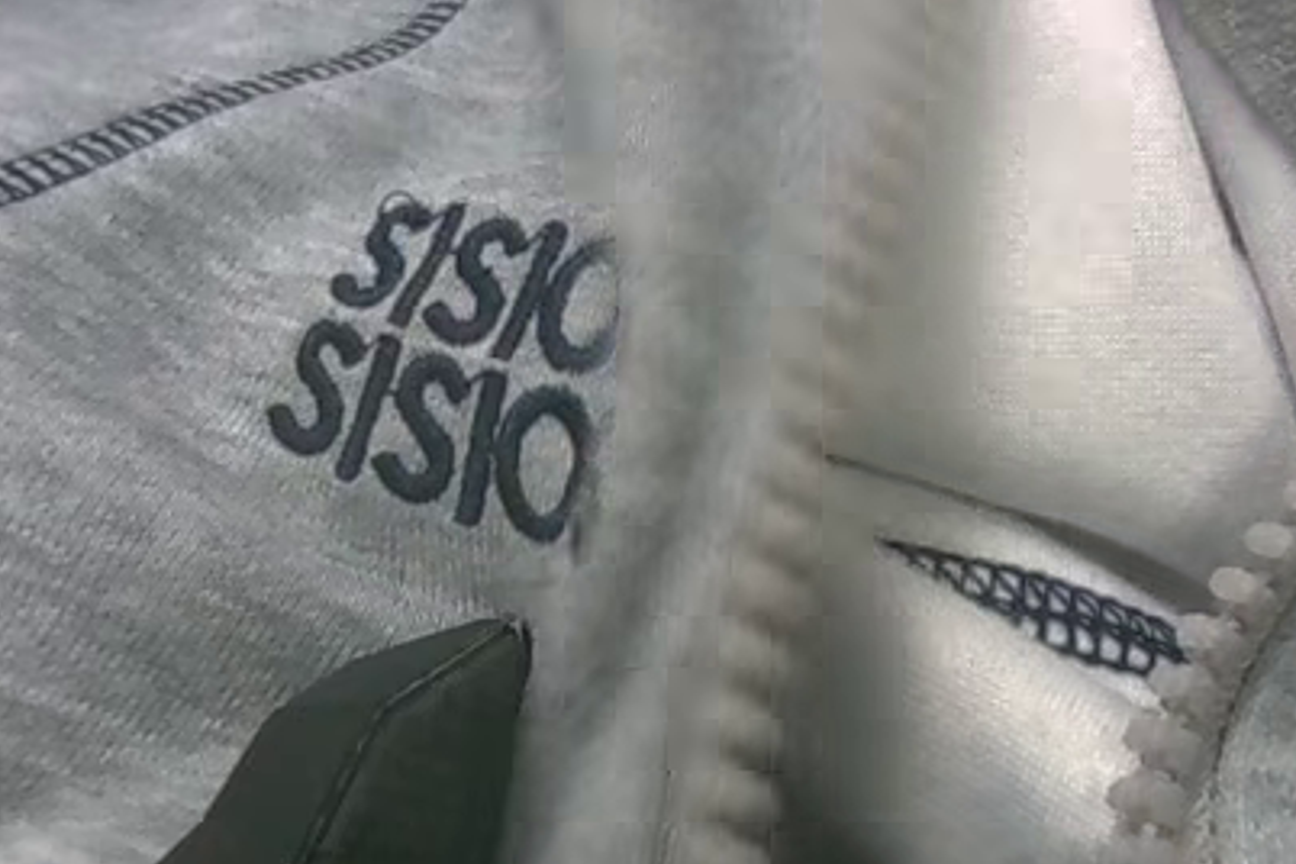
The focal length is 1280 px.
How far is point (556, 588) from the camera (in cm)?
9.2
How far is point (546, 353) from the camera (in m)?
0.097
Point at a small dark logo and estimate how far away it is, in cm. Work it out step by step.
Position in the image: (475, 362)
Edges: (407, 501), (509, 219)
Apparent span = √((509 - 407)² + (501 - 219)²) = 300 px
Physical span ≈ 2.4 cm
Distance = focal length · physical span / apparent span = 1280 · 2.4 / 300 = 10.2 cm
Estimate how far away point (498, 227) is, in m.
0.100
